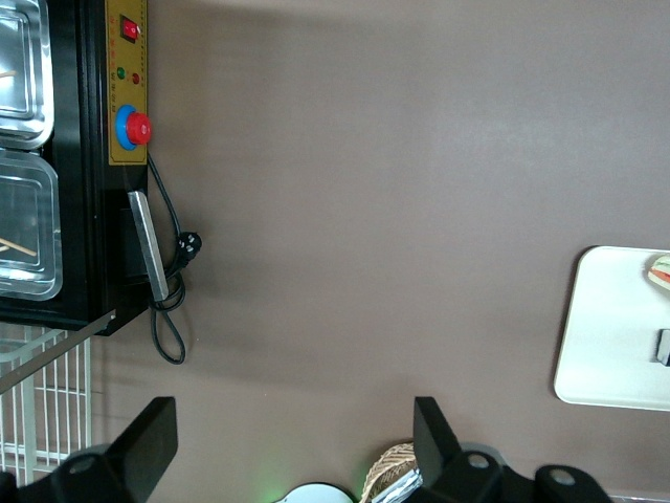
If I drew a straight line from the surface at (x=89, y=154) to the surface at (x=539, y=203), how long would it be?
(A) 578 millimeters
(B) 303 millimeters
(A) 578 millimeters
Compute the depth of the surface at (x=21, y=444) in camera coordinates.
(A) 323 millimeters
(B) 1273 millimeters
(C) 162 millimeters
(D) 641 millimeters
(D) 641 millimeters
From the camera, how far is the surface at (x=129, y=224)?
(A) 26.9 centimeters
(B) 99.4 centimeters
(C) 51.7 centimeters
(C) 51.7 centimeters
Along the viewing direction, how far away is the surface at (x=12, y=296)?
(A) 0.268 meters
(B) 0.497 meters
(B) 0.497 meters
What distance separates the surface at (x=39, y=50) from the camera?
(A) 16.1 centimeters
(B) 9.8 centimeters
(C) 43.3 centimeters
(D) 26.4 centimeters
(C) 43.3 centimeters
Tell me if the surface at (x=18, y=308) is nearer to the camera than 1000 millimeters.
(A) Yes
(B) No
(A) Yes
